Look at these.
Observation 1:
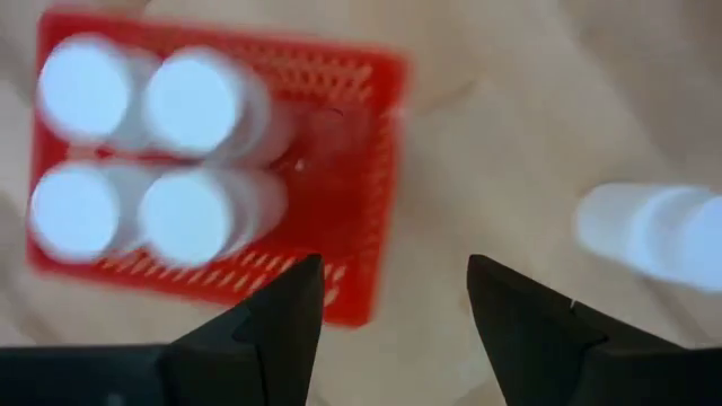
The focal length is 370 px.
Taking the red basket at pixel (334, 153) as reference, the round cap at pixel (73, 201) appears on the left side in the photo.
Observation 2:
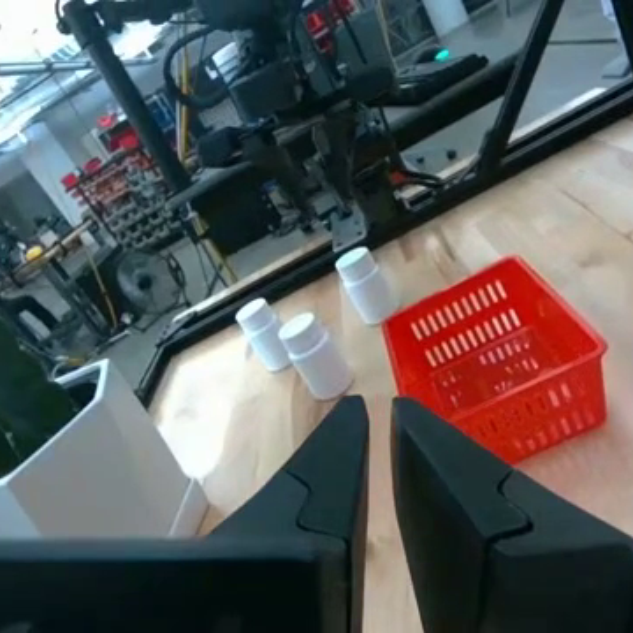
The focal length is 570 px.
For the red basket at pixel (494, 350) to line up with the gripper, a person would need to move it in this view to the left.
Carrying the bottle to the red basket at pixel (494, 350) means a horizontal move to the right in the frame.
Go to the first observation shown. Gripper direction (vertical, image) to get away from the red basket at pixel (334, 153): down.
